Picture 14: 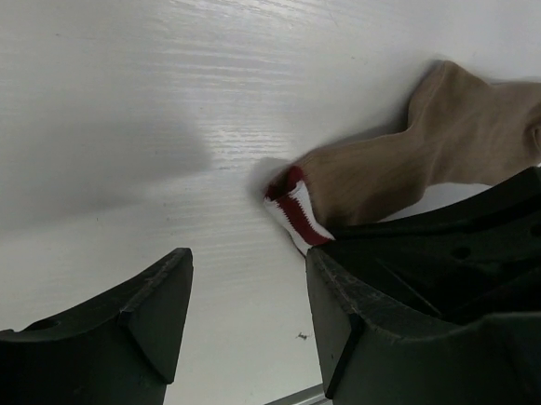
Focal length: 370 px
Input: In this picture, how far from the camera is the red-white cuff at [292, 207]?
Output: 20.1 centimeters
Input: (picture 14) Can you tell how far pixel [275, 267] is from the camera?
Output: 23.3 centimeters
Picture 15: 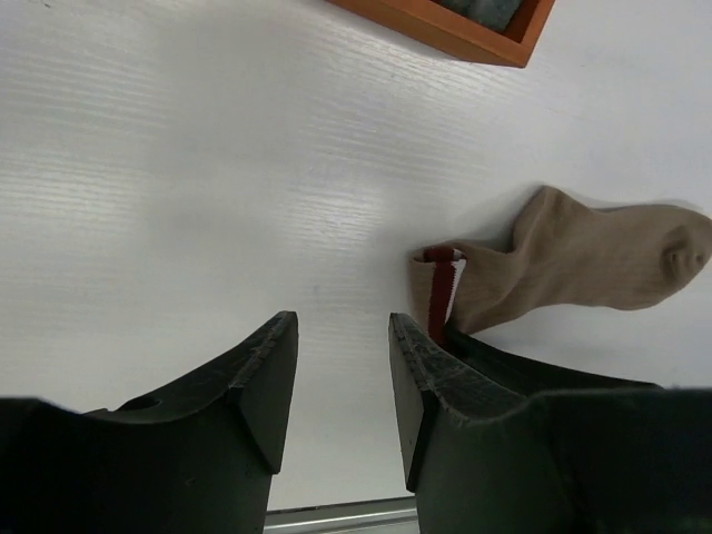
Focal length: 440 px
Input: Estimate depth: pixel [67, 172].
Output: 18.3 centimeters
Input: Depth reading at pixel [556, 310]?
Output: 31.2 centimeters
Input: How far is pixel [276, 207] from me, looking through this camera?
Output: 21.7 centimeters
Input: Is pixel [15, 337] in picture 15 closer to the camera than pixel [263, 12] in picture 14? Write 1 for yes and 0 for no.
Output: 0
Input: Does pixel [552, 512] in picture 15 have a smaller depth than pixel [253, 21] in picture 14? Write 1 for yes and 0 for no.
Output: 1
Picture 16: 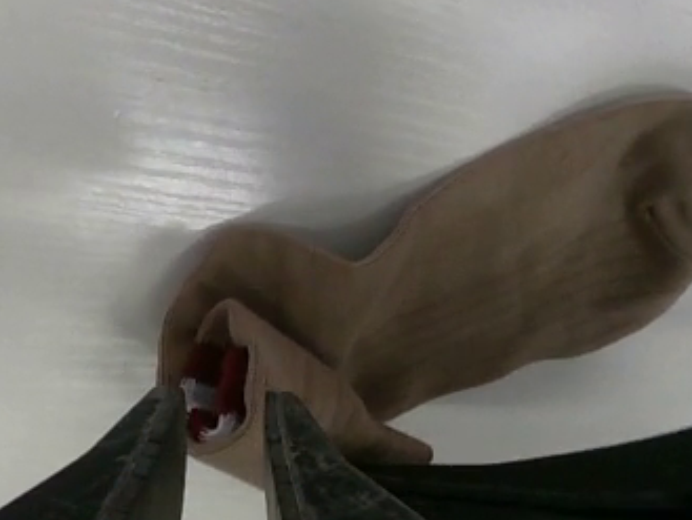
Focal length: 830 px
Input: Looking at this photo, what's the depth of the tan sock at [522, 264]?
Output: 24.7 centimeters
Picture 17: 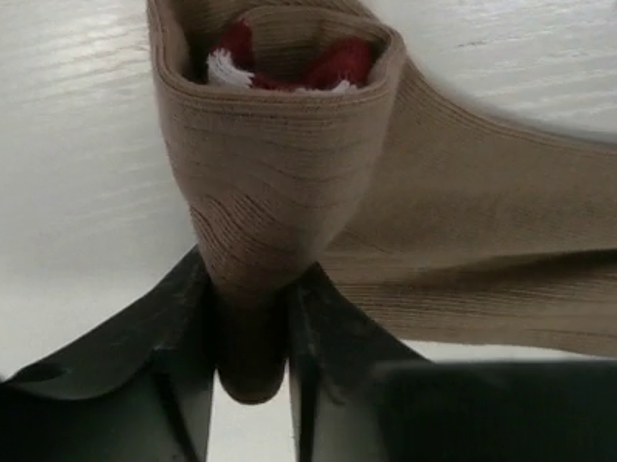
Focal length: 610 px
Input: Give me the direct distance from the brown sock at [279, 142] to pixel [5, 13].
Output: 6.1 centimeters
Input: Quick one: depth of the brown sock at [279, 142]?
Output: 9.9 centimeters
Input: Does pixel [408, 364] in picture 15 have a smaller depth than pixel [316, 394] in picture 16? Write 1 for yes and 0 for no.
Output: 1
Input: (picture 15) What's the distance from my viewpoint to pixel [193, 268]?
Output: 21.9 centimeters
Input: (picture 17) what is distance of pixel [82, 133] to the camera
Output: 12.7 centimeters
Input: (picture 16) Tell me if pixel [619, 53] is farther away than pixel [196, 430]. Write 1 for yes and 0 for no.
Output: 1
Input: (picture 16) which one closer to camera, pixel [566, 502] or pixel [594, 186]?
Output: pixel [566, 502]
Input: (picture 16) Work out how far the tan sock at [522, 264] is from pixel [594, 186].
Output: 2.9 centimeters
